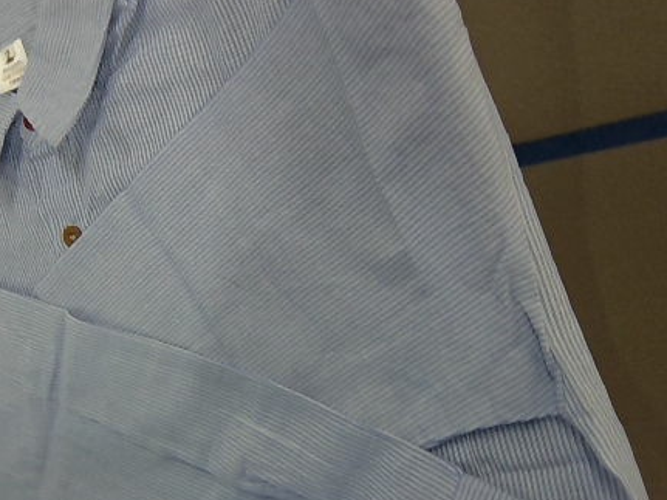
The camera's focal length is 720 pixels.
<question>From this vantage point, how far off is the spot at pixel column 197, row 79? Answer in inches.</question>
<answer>14</answer>
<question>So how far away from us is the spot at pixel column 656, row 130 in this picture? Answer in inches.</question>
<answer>11</answer>
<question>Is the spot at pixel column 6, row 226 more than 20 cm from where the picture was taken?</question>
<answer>yes</answer>
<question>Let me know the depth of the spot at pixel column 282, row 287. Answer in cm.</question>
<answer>35</answer>
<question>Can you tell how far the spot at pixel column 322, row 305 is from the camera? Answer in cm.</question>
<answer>34</answer>
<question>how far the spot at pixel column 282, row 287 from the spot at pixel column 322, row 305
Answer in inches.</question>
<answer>1</answer>
